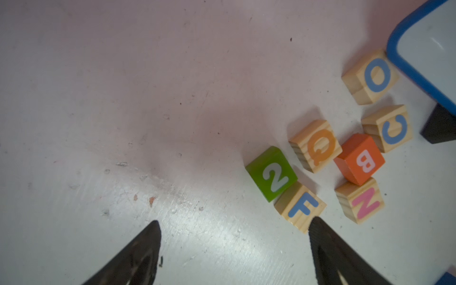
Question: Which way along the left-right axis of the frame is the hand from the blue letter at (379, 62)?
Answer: left

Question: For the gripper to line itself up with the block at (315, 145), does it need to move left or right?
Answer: right

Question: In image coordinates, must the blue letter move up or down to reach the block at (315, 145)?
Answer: down

